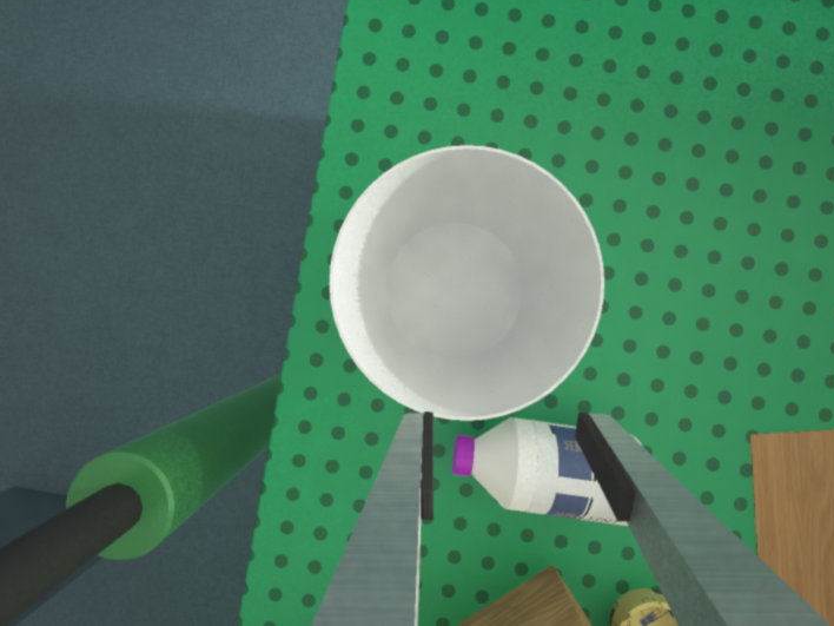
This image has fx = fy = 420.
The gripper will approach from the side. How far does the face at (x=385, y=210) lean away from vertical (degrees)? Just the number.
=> 9
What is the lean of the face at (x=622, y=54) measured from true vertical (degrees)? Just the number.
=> 90
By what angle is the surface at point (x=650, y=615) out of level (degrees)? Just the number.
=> 0
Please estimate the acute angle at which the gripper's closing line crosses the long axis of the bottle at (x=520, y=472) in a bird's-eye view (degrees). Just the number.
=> 8
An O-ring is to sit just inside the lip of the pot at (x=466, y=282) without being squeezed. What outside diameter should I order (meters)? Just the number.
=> 0.162
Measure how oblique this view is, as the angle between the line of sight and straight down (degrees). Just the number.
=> 1
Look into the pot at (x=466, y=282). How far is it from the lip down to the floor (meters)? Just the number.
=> 0.110
